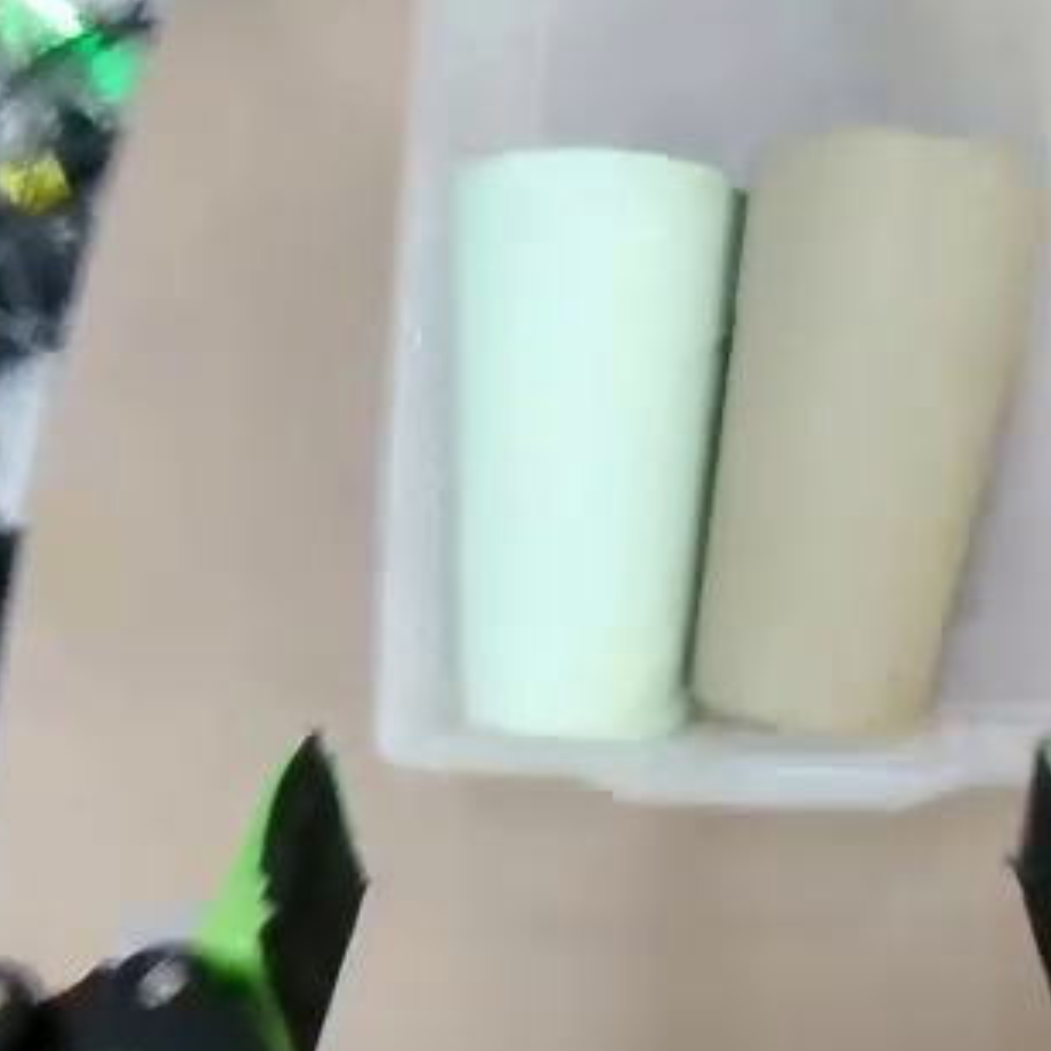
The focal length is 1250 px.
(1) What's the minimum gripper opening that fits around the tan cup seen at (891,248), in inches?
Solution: 2.8 inches
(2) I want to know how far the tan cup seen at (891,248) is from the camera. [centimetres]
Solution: 30.3 centimetres
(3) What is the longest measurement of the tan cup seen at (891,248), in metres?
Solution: 0.152 metres
